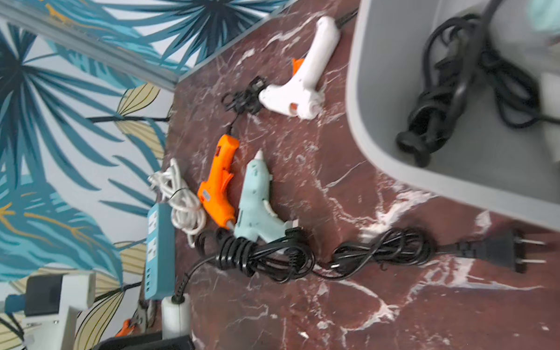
Input: Which sits further from the lens, the surface at (409, 344) or the surface at (171, 251)? Answer in a sentence.
Output: That's the surface at (171, 251).
Input: Between the surface at (530, 69) and the surface at (463, 195), what's closest to the camera? Answer in a sentence.
Output: The surface at (463, 195) sits closer.
Input: Estimate depth: the surface at (169, 133). Answer in a sentence.
Output: It's roughly 28.5 inches from the lens.
